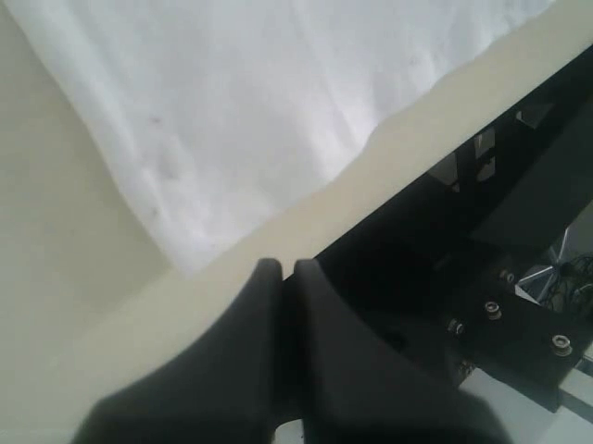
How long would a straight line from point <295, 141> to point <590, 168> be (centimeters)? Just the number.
32.4
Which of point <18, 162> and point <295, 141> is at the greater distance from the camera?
point <295, 141>
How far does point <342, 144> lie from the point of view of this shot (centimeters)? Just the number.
23.0
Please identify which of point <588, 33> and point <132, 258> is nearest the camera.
point <132, 258>
